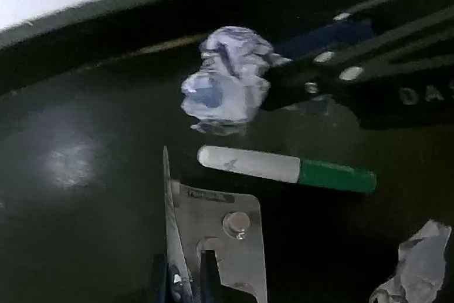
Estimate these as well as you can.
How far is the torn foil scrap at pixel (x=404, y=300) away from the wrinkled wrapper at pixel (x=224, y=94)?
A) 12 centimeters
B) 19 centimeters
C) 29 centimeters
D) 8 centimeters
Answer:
A
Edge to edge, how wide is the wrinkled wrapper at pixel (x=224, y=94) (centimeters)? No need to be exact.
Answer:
3 centimeters.
